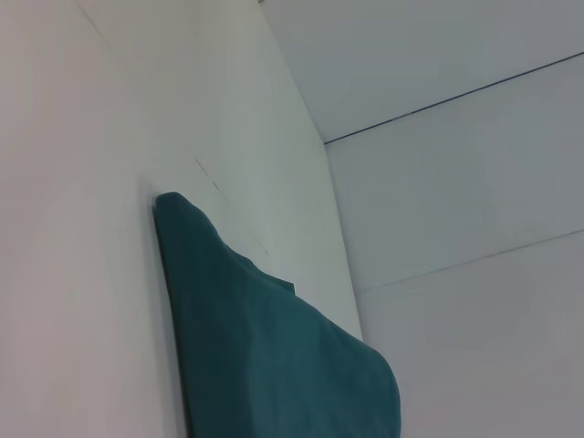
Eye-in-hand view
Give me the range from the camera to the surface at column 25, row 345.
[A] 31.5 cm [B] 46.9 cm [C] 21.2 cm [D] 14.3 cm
[C] 21.2 cm
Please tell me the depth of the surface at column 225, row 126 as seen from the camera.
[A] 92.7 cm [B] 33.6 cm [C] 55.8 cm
[C] 55.8 cm
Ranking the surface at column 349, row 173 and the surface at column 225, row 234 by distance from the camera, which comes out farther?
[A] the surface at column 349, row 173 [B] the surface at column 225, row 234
[A] the surface at column 349, row 173
